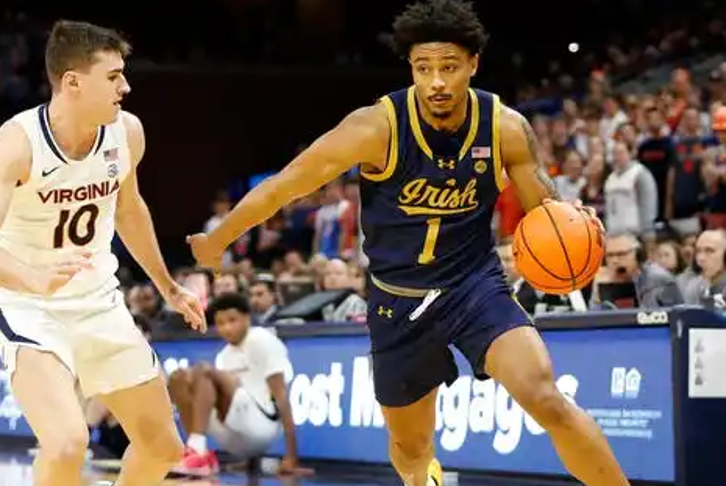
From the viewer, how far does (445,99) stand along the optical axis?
5.56 meters

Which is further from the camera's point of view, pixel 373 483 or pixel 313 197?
pixel 313 197

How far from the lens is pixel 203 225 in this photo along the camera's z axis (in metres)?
26.9

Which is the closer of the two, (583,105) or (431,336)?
(431,336)

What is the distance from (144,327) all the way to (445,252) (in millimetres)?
7792

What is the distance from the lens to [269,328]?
11722mm

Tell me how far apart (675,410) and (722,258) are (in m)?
1.92

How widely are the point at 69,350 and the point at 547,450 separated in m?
4.25

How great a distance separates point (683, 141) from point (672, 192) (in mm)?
741

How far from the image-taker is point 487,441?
9.70 metres

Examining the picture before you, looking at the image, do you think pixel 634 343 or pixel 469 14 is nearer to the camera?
pixel 469 14

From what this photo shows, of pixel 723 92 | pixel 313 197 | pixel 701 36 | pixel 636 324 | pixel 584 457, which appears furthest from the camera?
pixel 701 36

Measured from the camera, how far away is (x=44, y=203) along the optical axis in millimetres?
5667

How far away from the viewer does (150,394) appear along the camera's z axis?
229 inches

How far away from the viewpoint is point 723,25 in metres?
23.5

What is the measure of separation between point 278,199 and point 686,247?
21.7 feet

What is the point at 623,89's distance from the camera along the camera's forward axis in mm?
22483

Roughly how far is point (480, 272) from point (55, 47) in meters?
1.72

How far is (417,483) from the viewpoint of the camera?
243 inches

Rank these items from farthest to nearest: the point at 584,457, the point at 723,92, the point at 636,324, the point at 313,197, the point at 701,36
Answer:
the point at 701,36, the point at 313,197, the point at 723,92, the point at 636,324, the point at 584,457

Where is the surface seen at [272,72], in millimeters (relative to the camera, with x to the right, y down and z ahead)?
(-1560, -2932, 27600)

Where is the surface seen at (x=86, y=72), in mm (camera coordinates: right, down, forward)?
(-980, -604, 5665)

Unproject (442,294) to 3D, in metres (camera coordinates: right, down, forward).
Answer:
(0.28, 0.18, 5.71)
